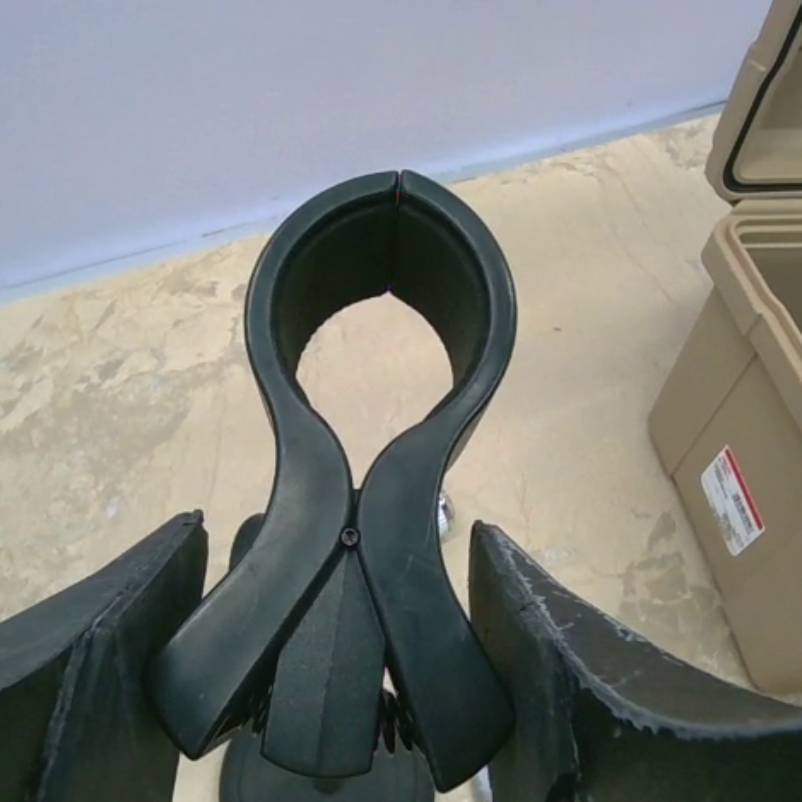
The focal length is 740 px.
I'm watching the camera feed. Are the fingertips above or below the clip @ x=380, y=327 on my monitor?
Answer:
below
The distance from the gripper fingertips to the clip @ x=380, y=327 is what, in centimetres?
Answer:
43.2 centimetres
